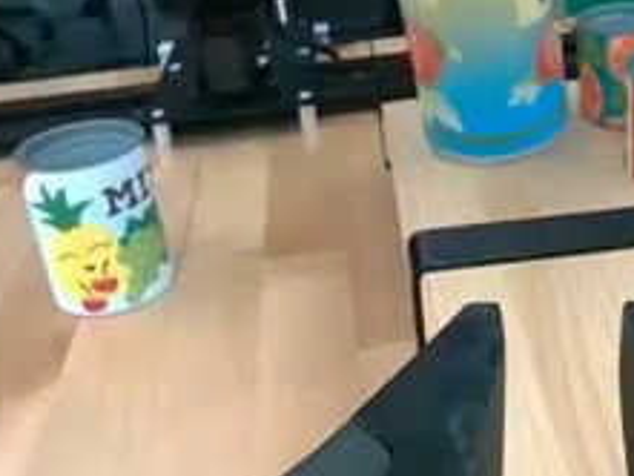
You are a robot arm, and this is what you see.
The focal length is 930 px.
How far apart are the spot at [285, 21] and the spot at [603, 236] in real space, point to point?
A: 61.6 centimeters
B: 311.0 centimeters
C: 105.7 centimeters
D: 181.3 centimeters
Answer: A
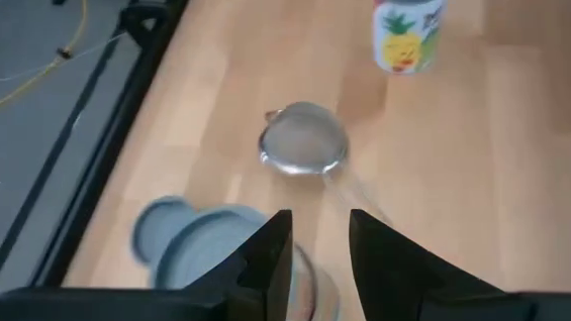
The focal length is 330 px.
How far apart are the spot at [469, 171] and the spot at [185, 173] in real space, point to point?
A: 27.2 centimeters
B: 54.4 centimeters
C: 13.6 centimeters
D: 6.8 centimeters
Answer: A
